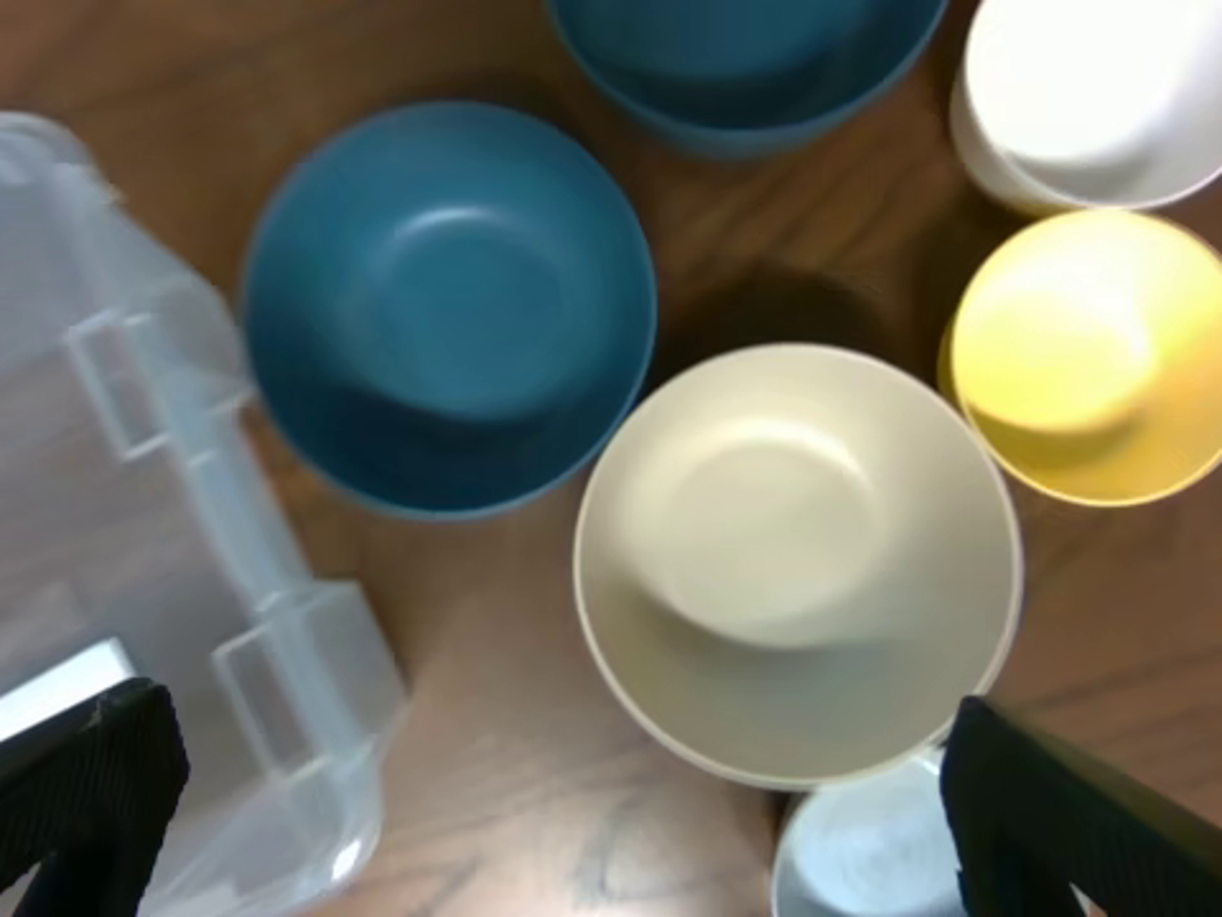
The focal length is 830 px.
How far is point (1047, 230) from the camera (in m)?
0.336
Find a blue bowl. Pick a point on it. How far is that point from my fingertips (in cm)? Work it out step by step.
Where the fingertips would meet: pixel (548, 758), depth ≈ 9.5 cm
Blue bowl: pixel (446, 296), depth ≈ 39.5 cm
Ahead = object depth - fingertip depth = 39.5 - 9.5 = 30.0 cm
Right of the fingertips ≈ -4.9 cm
Down from the fingertips ≈ -11.0 cm
Distance = √(ahead² + right² + down²) = √(30.0² + (-4.9)² + (-11.0)²) = 32.3 cm
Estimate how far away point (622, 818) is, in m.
0.378
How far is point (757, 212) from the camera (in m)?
0.388
